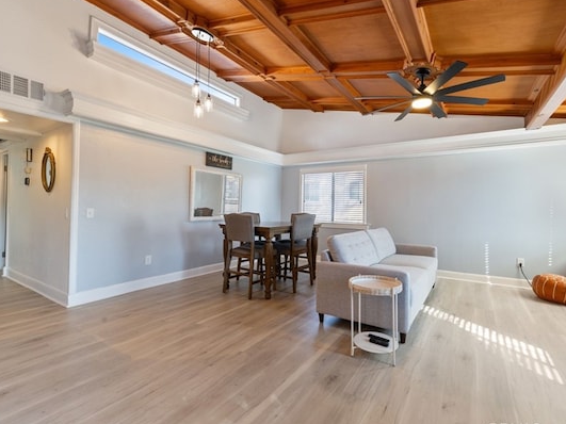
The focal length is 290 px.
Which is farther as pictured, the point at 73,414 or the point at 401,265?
the point at 401,265

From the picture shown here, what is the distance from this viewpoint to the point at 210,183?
5.29 m

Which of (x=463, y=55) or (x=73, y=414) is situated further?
(x=463, y=55)

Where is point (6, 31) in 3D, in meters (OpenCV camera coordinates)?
(-2.78, -1.83, 3.11)

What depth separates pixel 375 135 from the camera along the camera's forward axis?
5.73 metres

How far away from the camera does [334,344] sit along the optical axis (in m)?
2.58

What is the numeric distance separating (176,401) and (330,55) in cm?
399

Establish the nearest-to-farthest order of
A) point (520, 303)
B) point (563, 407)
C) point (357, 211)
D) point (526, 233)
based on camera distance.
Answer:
point (563, 407) → point (520, 303) → point (526, 233) → point (357, 211)

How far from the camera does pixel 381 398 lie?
182 centimetres

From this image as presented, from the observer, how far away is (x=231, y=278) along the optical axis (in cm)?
468

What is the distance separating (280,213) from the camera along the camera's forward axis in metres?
7.00

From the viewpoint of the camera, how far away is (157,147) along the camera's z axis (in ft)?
14.7

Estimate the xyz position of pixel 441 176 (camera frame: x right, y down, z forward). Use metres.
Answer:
(2.83, -0.64, 4.95)

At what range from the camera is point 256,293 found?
416 cm

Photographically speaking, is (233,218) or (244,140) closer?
(233,218)

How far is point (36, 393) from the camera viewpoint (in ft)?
6.49

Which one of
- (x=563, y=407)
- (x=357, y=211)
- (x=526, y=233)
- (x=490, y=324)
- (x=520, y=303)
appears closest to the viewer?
(x=563, y=407)

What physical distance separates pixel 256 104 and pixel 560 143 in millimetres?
5299

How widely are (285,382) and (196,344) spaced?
3.20 feet

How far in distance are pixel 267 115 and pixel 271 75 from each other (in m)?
1.94

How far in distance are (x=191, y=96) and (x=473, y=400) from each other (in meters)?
5.09

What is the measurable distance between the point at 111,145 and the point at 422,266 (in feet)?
14.1

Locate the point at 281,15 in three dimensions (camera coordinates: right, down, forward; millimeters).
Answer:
(-3, -2026, 2981)
